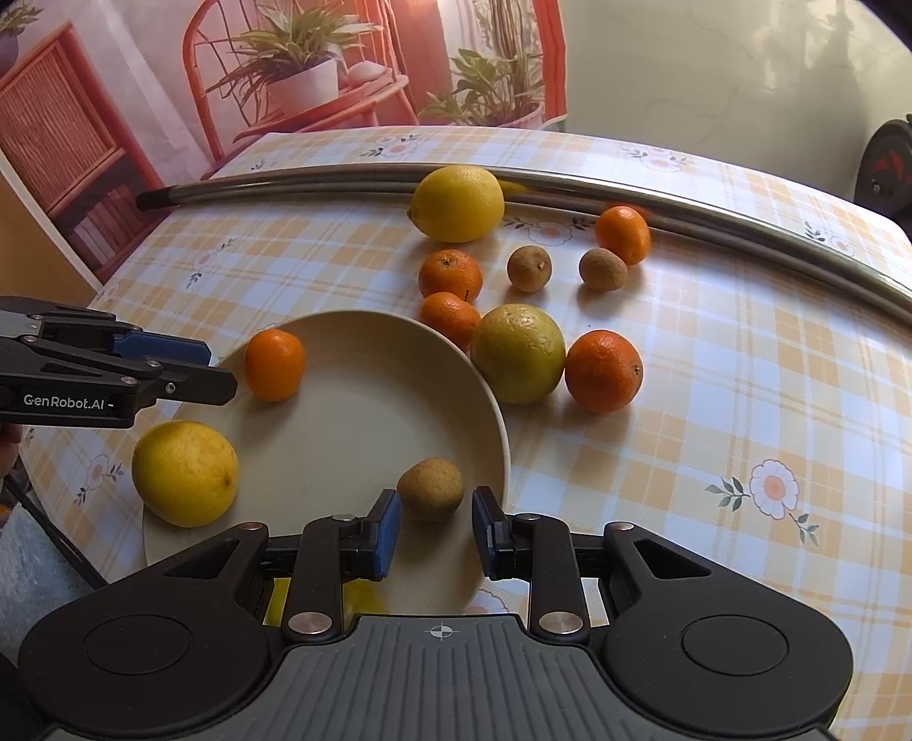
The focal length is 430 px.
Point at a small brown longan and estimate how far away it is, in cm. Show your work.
Pixel: (431, 489)
Opposite edges: (411, 510), (456, 467)
Span in pixels = sqrt((456 - 411)**2 + (510 - 467)**2) = 62 px
Physical span ~ 2.4 cm
Distance from the camera = focal length * physical span / span in pixels = 430 * 2.4 / 62 = 16.6 cm
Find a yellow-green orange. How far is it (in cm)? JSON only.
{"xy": [517, 354], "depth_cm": 18.5}
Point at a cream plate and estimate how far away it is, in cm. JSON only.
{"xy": [365, 399], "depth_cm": 22.9}
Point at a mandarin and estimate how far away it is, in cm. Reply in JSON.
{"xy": [274, 365], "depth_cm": 21.8}
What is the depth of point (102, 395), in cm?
12.1
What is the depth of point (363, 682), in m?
0.05
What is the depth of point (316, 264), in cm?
31.2
